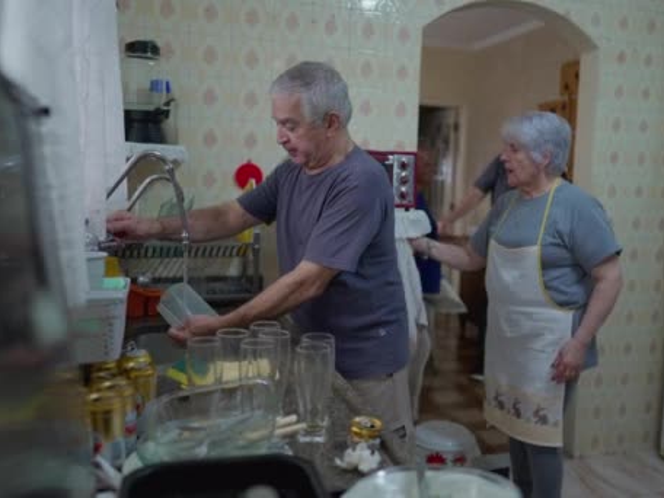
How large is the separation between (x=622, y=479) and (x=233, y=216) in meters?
2.08

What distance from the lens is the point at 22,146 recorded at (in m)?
0.36

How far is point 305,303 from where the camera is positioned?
150cm

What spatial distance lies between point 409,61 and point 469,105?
11.0 ft

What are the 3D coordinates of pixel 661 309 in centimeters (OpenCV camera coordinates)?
(160, 29, 279)

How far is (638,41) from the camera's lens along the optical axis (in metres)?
2.60

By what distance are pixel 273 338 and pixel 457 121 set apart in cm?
498

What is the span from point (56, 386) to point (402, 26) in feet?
7.51

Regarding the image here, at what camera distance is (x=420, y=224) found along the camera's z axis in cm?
249

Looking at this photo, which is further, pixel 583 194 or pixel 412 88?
pixel 412 88

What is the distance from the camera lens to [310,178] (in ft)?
5.00

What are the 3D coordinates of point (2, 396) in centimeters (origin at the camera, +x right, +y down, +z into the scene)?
(-15, 7, 29)

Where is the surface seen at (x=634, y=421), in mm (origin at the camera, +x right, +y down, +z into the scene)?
(1468, 839, 2812)

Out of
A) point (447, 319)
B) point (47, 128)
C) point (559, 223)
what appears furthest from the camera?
point (447, 319)

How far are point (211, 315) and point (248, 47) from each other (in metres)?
1.25

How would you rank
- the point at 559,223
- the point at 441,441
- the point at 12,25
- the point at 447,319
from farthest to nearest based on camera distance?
the point at 447,319
the point at 441,441
the point at 559,223
the point at 12,25

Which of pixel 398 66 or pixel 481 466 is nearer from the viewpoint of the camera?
pixel 481 466

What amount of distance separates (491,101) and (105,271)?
4686mm

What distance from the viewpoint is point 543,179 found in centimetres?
180

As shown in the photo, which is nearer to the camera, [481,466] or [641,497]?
[481,466]

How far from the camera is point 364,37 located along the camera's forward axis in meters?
2.35

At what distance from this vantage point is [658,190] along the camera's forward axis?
8.92ft

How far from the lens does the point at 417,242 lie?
7.62ft
